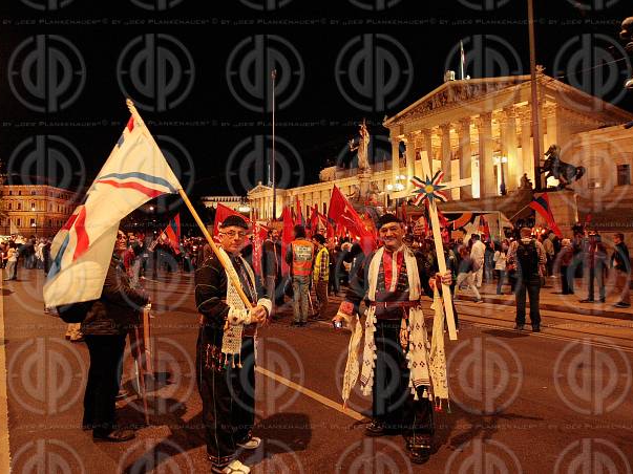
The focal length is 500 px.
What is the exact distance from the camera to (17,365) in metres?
7.16

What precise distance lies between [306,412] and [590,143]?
152 feet

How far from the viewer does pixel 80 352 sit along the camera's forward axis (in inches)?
308

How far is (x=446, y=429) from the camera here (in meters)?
4.55

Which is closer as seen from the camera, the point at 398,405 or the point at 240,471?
the point at 240,471

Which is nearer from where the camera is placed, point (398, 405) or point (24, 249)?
point (398, 405)

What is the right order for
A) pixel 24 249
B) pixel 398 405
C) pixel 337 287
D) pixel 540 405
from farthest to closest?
1. pixel 24 249
2. pixel 337 287
3. pixel 540 405
4. pixel 398 405

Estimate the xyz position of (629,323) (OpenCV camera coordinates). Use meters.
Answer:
(6.27, 1.74, 10.06)

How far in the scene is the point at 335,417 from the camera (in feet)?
15.8

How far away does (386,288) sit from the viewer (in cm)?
431

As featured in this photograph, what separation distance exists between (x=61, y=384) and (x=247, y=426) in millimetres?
3331

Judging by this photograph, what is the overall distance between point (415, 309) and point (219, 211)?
10.1 m

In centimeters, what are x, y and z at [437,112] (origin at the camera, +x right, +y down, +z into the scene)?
(1317, -1356, 5487)

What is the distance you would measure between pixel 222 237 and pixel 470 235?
573 inches

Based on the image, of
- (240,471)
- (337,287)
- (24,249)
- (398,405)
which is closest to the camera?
(240,471)

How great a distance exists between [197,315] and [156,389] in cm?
565

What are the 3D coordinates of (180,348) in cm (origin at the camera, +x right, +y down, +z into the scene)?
(-218, 178, 806)

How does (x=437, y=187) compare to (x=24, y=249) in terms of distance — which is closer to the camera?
(x=437, y=187)

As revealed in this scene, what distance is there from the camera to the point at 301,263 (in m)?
10.3

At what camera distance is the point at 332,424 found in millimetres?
4671

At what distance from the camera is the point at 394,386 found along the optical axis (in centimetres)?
428

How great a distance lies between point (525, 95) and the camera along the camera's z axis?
4567 cm

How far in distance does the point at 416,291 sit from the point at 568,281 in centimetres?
1267
